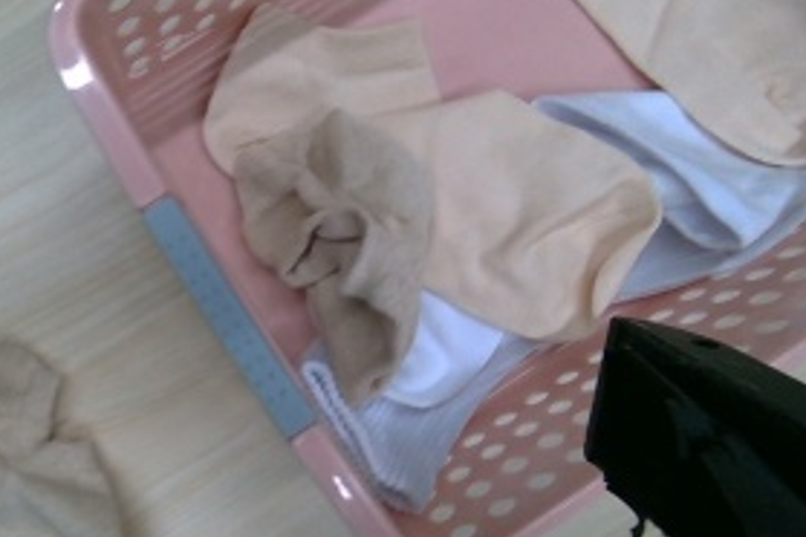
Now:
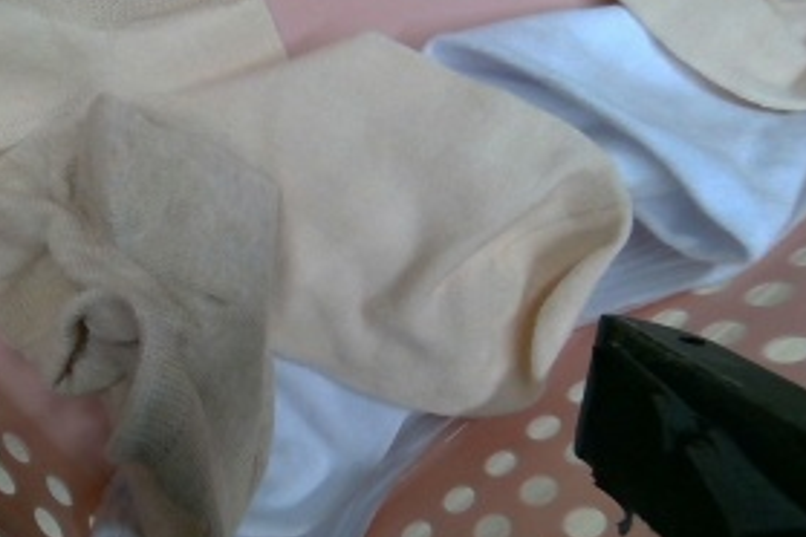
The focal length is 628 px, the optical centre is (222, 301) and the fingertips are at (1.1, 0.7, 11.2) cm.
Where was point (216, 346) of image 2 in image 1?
[400, 247]
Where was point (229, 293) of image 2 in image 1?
[410, 217]
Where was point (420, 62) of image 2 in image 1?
[528, 109]
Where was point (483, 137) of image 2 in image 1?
[566, 154]
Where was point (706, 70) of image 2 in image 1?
[722, 136]
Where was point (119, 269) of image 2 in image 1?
[344, 201]
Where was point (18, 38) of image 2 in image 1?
[287, 76]
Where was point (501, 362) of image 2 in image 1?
[571, 305]
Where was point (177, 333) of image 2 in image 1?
[379, 235]
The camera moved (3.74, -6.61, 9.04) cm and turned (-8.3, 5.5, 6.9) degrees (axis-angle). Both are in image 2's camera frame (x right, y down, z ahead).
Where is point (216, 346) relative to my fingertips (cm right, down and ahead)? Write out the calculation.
Same point in image 1: (400, 247)
Lens distortion: small
Without the rotation = (400, 247) rotated by (8.3, -5.5, -6.9) degrees = (327, 138)
Shift in y = 138 - 346 = -208 px
Pixels from centre = 138 - 301 = -163 px
Depth = (focal length * move down - pixels from centre * move ahead) / shift = (628 * (-6.61) - (-163) * 9.04) / (-208) = (-4151.08 - (-1473.52)) / (-208) = -2677.56 / (-208) = 12.9 cm
Right of the camera = (x - centre x) * depth / focal length = (216 - 222) * 12.9 / 628 = -0.1 cm
Down from the camera = (y - centre y) * depth / focal length = (346 - 301) * 12.9 / 628 = 0.9 cm
From the fingertips = (right, down, depth) - fingertips = (-0.1, 0.9, 12.9) - (1.1, 0.7, 11.2) = (-1.2, 0.2, 1.7) cm
Between the fingers? maybe
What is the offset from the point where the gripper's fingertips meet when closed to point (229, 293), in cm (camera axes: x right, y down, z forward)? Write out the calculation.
Same point in image 1: (410, 217)
Lens distortion: small
Without the rotation = (410, 217) rotated by (8.3, -5.5, -6.9) degrees = (334, 106)
Shift in y = 106 - 293 = -187 px
Pixels from centre = 106 - 301 = -195 px
Depth = (focal length * move down - pixels from centre * move ahead) / shift = (628 * (-6.61) - (-195) * 9.04) / (-187) = (-4151.08 - (-1762.8)) / (-187) = -2388.28 / (-187) = 12.8 cm
Right of the camera = (x - centre x) * depth / focal length = (229 - 222) * 12.8 / 628 = 0.1 cm
Down from the camera = (y - centre y) * depth / focal length = (293 - 301) * 12.8 / 628 = -0.2 cm
From the fingertips = (right, down, depth) - fingertips = (0.1, -0.2, 12.8) - (1.1, 0.7, 11.2) = (-1.0, -0.9, 1.6) cm
Between the fingers? no
